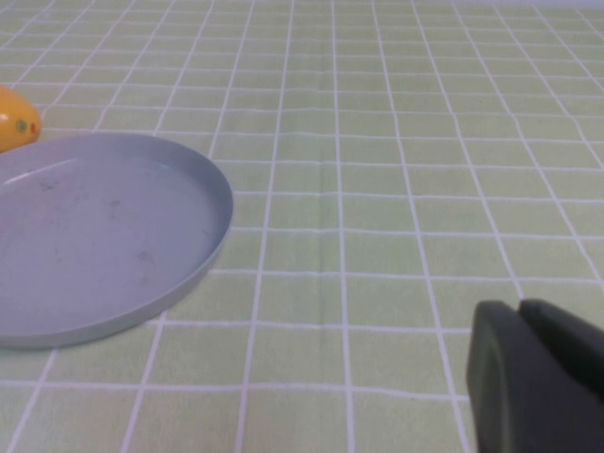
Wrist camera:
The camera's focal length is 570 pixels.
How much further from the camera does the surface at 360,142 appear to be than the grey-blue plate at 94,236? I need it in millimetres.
110

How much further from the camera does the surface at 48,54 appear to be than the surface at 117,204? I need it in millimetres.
224

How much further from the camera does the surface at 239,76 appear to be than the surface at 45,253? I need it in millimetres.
225

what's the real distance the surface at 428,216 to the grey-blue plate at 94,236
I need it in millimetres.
220

